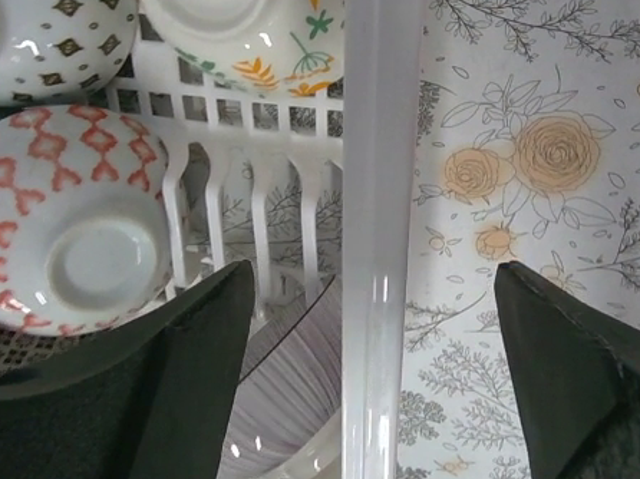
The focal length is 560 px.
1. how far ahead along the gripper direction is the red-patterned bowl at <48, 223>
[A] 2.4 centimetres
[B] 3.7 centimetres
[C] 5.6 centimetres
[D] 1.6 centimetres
[C]
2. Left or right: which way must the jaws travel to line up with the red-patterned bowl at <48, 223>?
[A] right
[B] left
[B]
